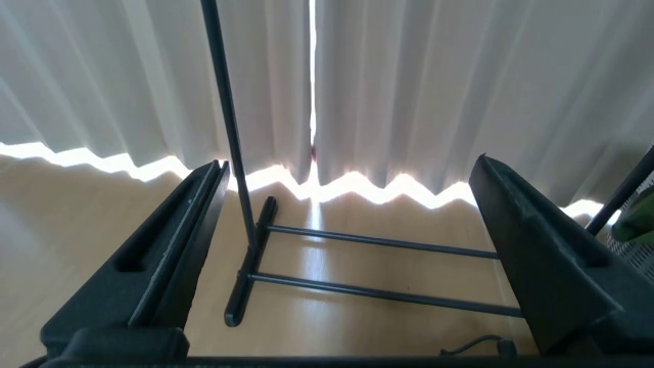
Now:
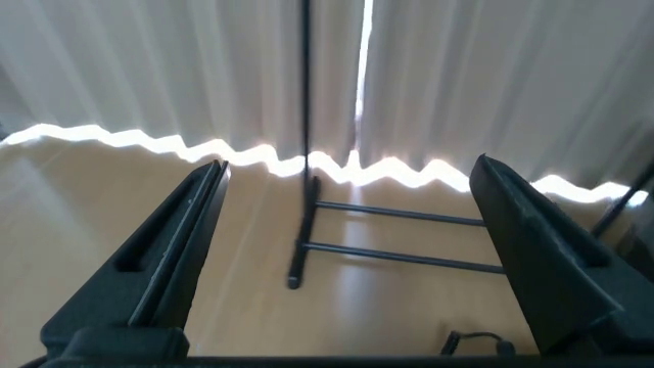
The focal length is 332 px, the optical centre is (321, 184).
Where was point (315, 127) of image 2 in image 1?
[271, 138]
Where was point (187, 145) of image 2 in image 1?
[137, 164]
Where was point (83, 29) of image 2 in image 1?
[8, 40]
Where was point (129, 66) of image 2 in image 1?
[64, 81]
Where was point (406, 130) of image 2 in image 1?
[365, 145]
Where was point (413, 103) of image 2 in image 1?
[370, 117]
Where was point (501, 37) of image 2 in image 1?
[458, 45]
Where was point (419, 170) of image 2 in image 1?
[383, 186]
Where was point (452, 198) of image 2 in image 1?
[420, 217]
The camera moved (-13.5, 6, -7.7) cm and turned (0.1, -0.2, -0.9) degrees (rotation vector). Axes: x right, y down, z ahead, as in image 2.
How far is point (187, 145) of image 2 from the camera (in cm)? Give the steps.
In image 1: (137, 164)
Lens distortion: small
With the camera's turn undone = (137, 164) rotated by (-0.1, 0.2, 0.9) degrees = (139, 162)
Shift in x = 139 - 187 = -48 px
Pixels from centre = 139 - 321 = -182 px
Depth = (focal length * move right - pixels from centre * move ahead) / shift = (332 * (-13.5) - (-182) * (-7.7)) / (-48) = (-4482 - 1401.4) / (-48) = -5883.4 / (-48) = 122.6 cm
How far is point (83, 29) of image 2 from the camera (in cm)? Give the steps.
In image 1: (8, 40)
Lens distortion: small
With the camera's turn undone = (8, 40) rotated by (-0.1, 0.2, 0.9) degrees = (13, 36)
Shift in x = 13 - 83 = -70 px
Pixels from centre = 13 - 321 = -308 px
Depth = (focal length * move right - pixels from centre * move ahead) / shift = (332 * (-13.5) - (-308) * (-7.7)) / (-70) = (-4482 - 2371.6) / (-70) = -6853.6 / (-70) = 97.9 cm
